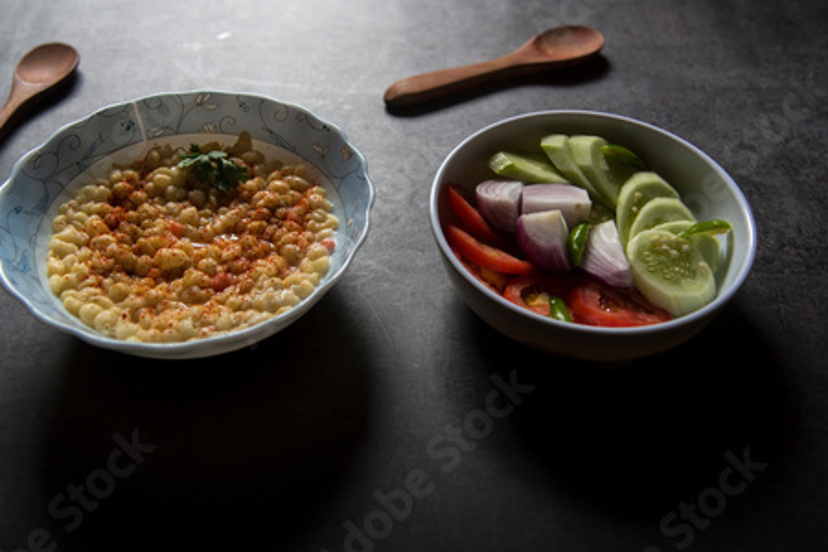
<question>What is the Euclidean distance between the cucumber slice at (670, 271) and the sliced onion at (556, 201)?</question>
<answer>6.1cm</answer>
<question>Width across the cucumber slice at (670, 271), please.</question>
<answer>4.3cm</answer>
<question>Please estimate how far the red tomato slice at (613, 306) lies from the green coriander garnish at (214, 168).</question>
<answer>21.2cm</answer>
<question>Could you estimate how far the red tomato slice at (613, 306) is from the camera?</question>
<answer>45.6cm</answer>
